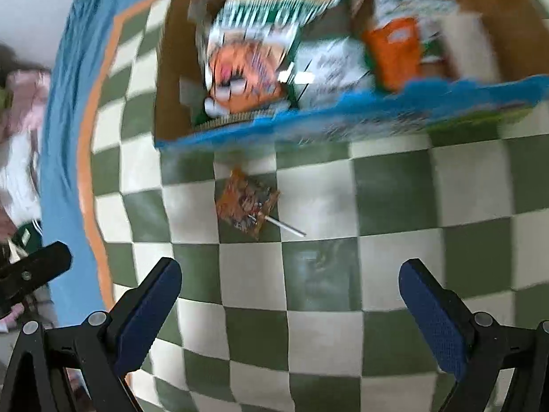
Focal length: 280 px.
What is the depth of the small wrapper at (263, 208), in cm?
30.5
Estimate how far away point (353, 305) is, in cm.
24.4
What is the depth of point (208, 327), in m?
0.297
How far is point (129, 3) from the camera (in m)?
0.441
